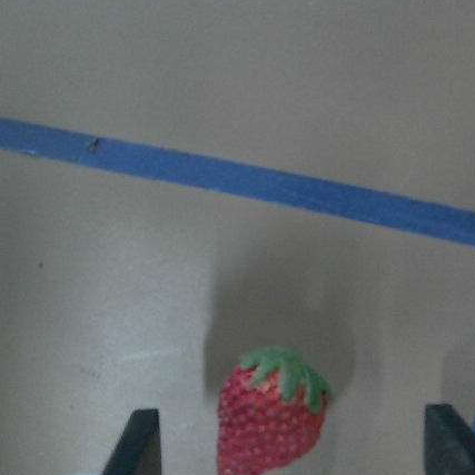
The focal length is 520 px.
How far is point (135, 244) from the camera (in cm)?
16.4
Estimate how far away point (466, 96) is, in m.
0.145
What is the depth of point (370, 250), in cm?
15.4
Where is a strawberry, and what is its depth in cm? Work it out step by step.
Location: (275, 398)
Endpoints: (219, 403), (318, 436)
Size in the image = sqrt((318 - 219)^2 + (436 - 403)^2) = 104 px
Physical size ≈ 2.9 cm
Distance = focal length * physical size / size in the image = 520 * 2.9 / 104 = 14.5 cm
